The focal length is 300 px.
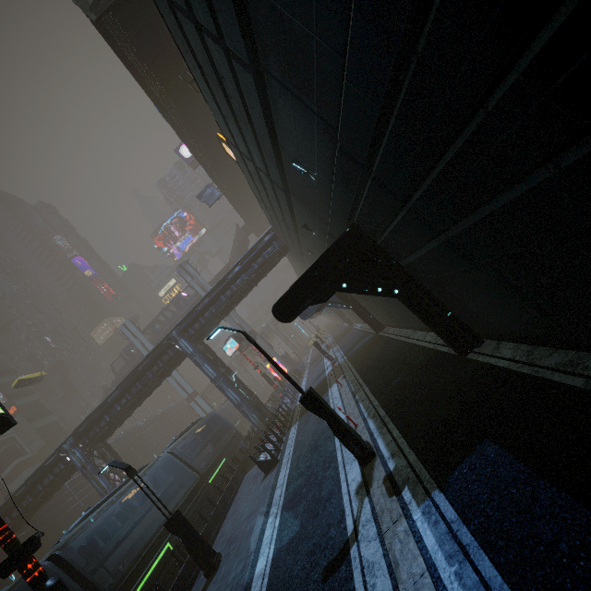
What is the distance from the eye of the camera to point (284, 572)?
7230mm

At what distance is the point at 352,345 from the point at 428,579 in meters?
21.4

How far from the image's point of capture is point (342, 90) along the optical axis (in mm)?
4934

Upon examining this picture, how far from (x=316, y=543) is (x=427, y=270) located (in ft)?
23.6

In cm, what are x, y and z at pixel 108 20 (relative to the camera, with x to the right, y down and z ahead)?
(-1038, -1525, 1641)

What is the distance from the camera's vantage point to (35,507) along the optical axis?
27.1 m

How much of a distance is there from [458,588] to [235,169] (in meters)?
38.1

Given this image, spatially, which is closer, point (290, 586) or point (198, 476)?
point (290, 586)

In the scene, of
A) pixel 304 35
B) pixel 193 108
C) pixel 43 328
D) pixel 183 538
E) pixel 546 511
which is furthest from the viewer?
pixel 43 328

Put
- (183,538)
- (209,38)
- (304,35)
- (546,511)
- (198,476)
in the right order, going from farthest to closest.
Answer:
(198,476) > (183,538) > (209,38) > (304,35) > (546,511)

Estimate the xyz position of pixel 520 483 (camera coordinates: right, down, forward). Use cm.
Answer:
(324, 271, 426)

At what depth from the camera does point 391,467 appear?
715cm

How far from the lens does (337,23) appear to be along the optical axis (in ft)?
12.8

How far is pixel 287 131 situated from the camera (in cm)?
781

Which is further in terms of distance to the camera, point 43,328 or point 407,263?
point 43,328

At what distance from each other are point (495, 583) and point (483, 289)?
4.95 metres

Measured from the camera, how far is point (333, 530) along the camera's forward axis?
698cm

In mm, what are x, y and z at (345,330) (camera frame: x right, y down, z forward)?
(6733, 4633, 39531)

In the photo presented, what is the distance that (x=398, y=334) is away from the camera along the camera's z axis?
16.0 metres

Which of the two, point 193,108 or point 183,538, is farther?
point 193,108

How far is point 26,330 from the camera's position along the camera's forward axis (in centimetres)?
7344

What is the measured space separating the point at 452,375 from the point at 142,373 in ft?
84.3

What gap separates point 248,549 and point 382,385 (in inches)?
289
